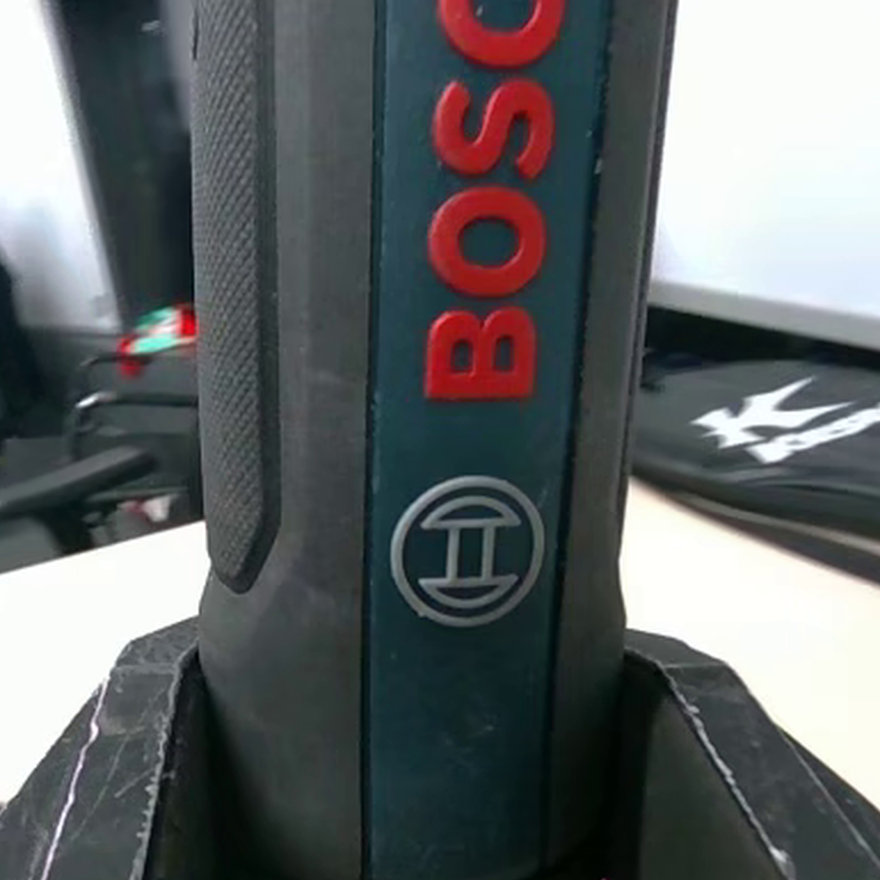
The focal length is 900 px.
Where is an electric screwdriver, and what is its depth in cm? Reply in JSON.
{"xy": [424, 172], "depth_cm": 5.9}
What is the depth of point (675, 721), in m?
0.07
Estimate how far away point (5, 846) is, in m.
0.06
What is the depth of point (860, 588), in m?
0.47
